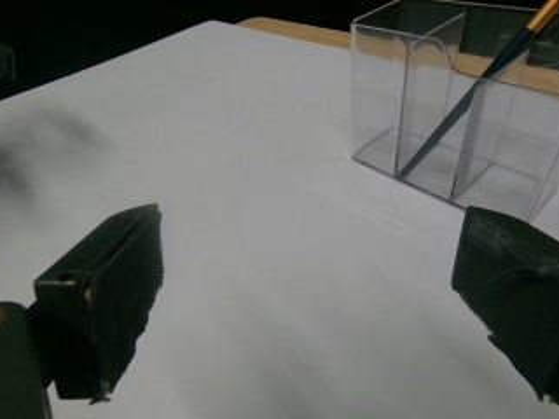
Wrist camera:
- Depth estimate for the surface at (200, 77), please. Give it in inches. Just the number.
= 17.8
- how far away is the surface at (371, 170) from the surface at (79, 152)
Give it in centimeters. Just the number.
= 26.9
